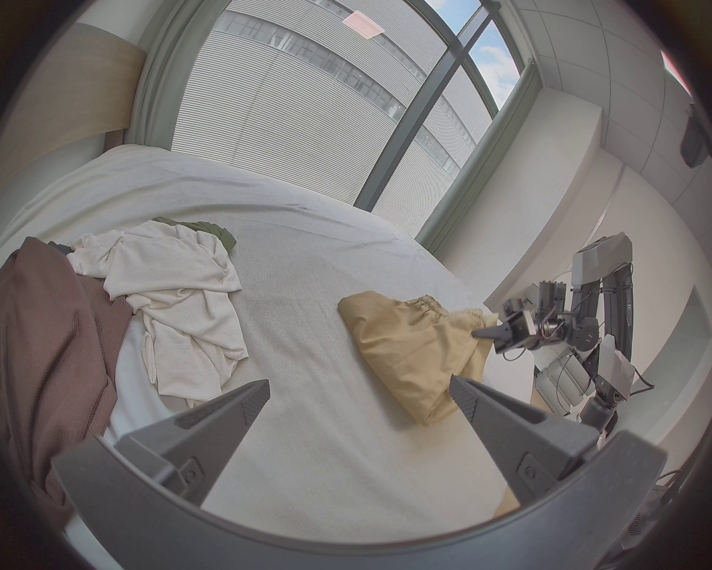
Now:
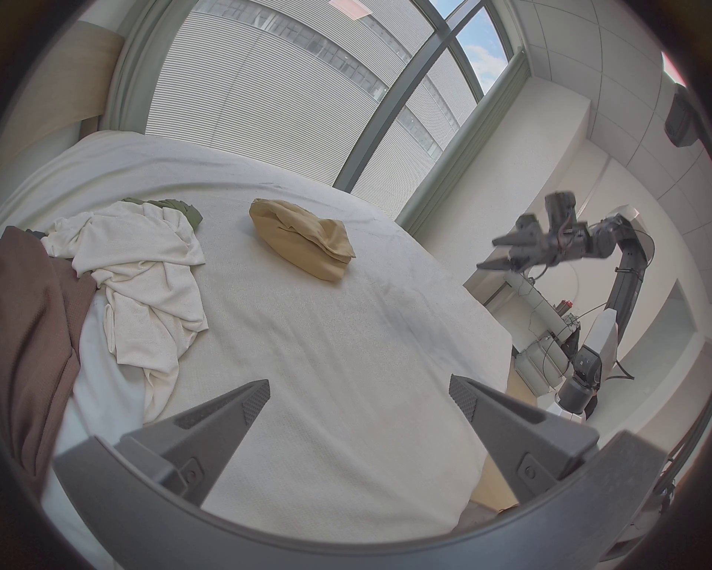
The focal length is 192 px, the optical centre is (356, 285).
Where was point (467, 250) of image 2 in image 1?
[487, 267]
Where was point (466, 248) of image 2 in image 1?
[486, 265]
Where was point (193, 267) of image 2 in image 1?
[230, 294]
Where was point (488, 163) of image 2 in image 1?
[505, 178]
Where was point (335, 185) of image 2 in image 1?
[356, 204]
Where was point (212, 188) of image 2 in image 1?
[242, 209]
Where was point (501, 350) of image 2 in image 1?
[522, 369]
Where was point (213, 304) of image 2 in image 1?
[252, 331]
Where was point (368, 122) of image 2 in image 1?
[387, 142]
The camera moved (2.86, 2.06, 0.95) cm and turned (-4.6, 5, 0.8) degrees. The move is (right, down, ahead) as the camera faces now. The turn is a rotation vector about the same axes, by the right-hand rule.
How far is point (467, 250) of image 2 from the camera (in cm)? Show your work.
Match in image 1: (487, 267)
Lens distortion: too large to triangulate
Depth ≈ 176.6 cm
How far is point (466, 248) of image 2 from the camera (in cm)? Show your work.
Match in image 1: (486, 265)
Lens distortion: too large to triangulate
Depth ≈ 177.1 cm
